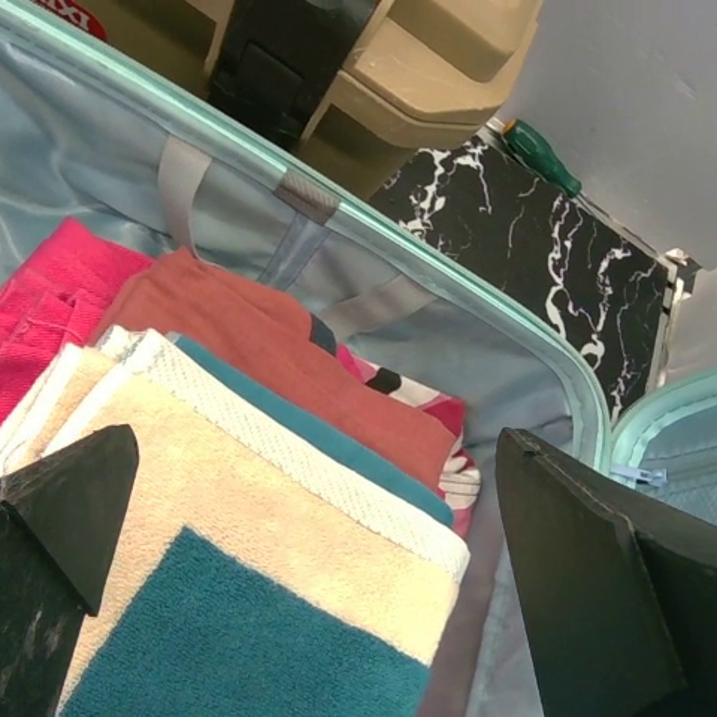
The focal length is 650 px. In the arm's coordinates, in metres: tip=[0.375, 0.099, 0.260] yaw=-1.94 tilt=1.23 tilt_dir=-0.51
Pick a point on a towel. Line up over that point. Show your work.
Towel: pixel (187, 302)
Going straight down, the gripper lands at: (222, 494)
Offset right in the image ≈ -0.013 m
Offset up in the image ≈ 0.089 m
Image right, in the arm's axes = (cos(yaw), sin(yaw)) = (cos(-1.94), sin(-1.94)) = (-0.361, -0.933)
Image up, in the arm's axes = (-sin(yaw), cos(yaw)) = (0.933, -0.361)
Move = offset right · image right + offset up · image up = -0.013 · (-0.361, -0.933) + 0.089 · (0.933, -0.361) = (0.088, -0.020) m
Goal = tip + move = (0.375, 0.099) + (0.088, -0.020) = (0.463, 0.079) m
Length of the move = √(0.088² + (-0.020)²) = 0.090 m
Lined up before the move (within 0.02 m)? 0.090 ≥ 0.02, so no
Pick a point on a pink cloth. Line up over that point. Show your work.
Pink cloth: pixel (42, 312)
Going straight down, the gripper lands at: (222, 494)
Offset right in the image ≈ -0.071 m
Offset up in the image ≈ 0.079 m
Image right, in the arm's axes = (cos(yaw), sin(yaw)) = (cos(-1.94), sin(-1.94)) = (-0.361, -0.933)
Image up, in the arm's axes = (-sin(yaw), cos(yaw)) = (0.933, -0.361)
Move = offset right · image right + offset up · image up = -0.071 · (-0.361, -0.933) + 0.079 · (0.933, -0.361) = (0.099, 0.038) m
Goal = tip + move = (0.375, 0.099) + (0.099, 0.038) = (0.474, 0.137) m
Length of the move = √(0.099² + 0.038²) = 0.106 m
Lined up before the move (within 0.02 m)? 0.106 ≥ 0.02, so no
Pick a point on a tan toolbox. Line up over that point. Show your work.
Tan toolbox: pixel (429, 67)
Going straight down, the gripper lands at: (222, 494)
Offset right in the image ≈ 0.070 m
Offset up in the image ≈ 0.178 m
Image right, in the arm's axes = (cos(yaw), sin(yaw)) = (cos(-1.94), sin(-1.94)) = (-0.361, -0.933)
Image up, in the arm's axes = (-sin(yaw), cos(yaw)) = (0.933, -0.361)
Move = offset right · image right + offset up · image up = 0.070 · (-0.361, -0.933) + 0.178 · (0.933, -0.361) = (0.141, -0.130) m
Goal = tip + move = (0.375, 0.099) + (0.141, -0.130) = (0.516, -0.031) m
Length of the move = √(0.141² + (-0.130)²) = 0.192 m
Lined up before the move (within 0.02 m)? 0.192 ≥ 0.02, so no
